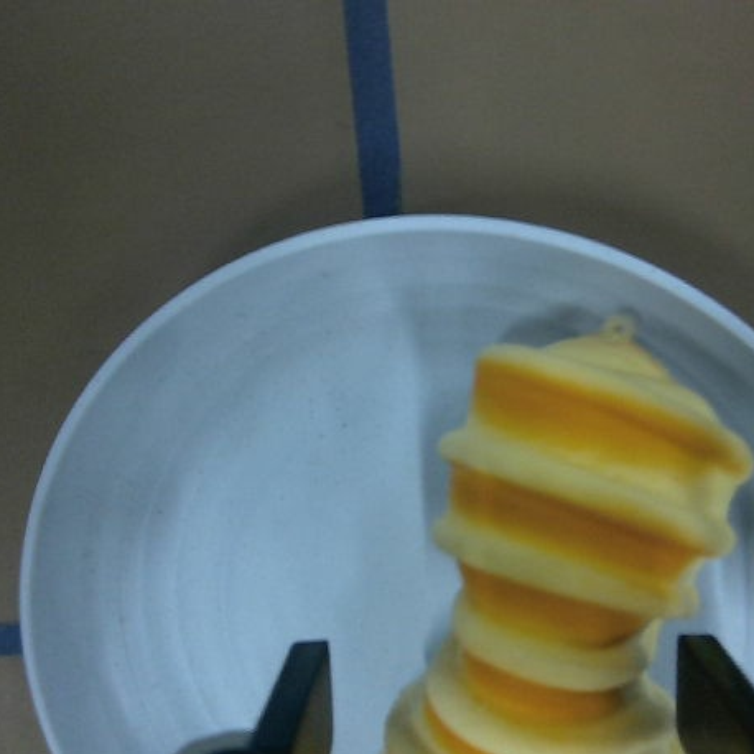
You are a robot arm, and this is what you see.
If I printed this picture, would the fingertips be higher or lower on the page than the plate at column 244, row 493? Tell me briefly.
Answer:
The fingertips are lower in the picture.
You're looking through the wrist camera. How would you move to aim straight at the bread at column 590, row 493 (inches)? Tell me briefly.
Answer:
0.6 in right and 1.6 in up, then it's aligned.
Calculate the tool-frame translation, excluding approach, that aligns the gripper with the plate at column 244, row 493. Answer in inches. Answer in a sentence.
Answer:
To line the gripper up with the plate at column 244, row 493 in its own frame, it should move 2.5 in left and 1.1 in up.
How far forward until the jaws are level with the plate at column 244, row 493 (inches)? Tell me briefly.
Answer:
Something like 1.5 in.
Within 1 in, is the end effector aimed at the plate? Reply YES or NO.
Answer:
NO
